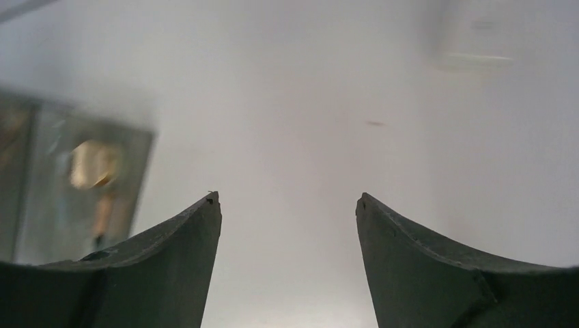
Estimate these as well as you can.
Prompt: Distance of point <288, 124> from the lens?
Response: 0.351 m

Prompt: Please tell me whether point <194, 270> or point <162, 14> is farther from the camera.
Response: point <162, 14>

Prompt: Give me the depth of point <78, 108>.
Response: 0.424 m

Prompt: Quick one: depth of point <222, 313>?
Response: 0.368 m

